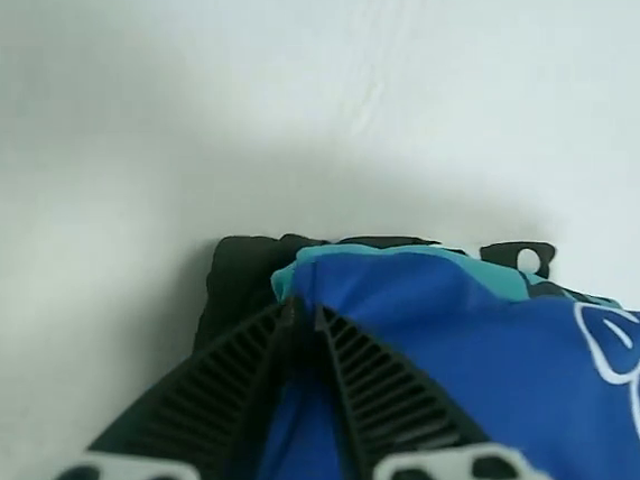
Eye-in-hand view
farther of point (x=6, y=169) and point (x=632, y=184) - point (x=632, y=184)
farther of point (x=400, y=400) and point (x=493, y=37) - point (x=493, y=37)
d(point (x=210, y=116), point (x=400, y=400)) - 13.6 centimeters
point (x=433, y=177) distance from lens - 21.3 centimeters
camera range to point (x=210, y=116) - 19.2 centimeters
measured depth of point (x=147, y=251) - 19.0 centimeters
